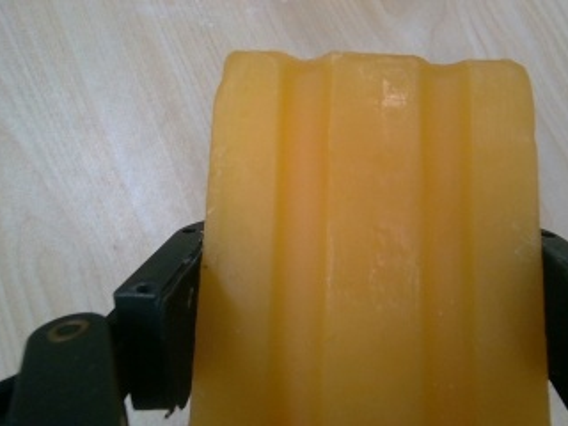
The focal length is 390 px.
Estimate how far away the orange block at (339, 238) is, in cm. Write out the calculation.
Real size ≈ 6.6 cm
Endpoints: (205, 238), (540, 238)
Size in pixels = 540 - 205 = 335 px
Distance from the camera = focal length × real size / size in pixels = 390 × 6.6 / 335 = 7.7 cm
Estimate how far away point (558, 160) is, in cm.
15.6
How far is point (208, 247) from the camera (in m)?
0.076
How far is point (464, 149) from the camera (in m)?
0.078
